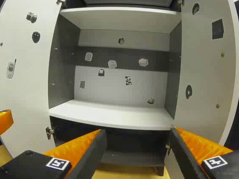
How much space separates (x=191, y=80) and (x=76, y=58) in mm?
613

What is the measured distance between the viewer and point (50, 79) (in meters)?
0.492

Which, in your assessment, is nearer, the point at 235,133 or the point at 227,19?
the point at 227,19

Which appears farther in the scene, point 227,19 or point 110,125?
point 110,125

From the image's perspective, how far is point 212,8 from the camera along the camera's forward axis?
0.585 feet

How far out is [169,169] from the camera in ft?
1.257

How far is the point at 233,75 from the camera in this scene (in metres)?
0.152

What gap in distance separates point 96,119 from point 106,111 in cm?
10.4

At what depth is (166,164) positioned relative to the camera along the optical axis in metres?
0.427

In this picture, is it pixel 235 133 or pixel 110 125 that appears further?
pixel 235 133

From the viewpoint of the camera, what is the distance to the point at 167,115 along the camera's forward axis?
0.549 meters

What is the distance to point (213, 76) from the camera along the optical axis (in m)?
0.210

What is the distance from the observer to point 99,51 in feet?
2.293

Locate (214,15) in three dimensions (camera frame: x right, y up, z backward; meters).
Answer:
(0.182, 0.157, -0.180)

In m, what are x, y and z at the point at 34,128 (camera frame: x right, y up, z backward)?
(-0.293, -0.163, -0.389)

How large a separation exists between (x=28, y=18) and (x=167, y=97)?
66.8 centimetres

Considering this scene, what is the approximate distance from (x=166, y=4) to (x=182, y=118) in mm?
637

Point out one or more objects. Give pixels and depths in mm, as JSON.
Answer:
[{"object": "shoe cabinet", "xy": [114, 115], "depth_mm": 542}]
